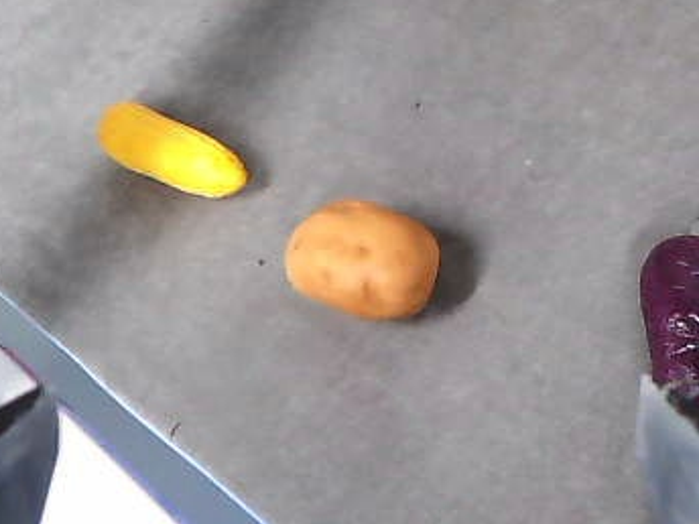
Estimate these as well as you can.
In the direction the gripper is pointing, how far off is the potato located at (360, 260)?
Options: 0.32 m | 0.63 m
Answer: 0.32 m
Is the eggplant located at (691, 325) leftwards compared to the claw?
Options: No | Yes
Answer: No
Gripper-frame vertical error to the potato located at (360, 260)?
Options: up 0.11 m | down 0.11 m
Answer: down 0.11 m
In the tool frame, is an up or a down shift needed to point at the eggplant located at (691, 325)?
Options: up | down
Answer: down
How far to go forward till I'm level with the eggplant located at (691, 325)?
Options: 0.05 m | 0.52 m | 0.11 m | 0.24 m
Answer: 0.24 m
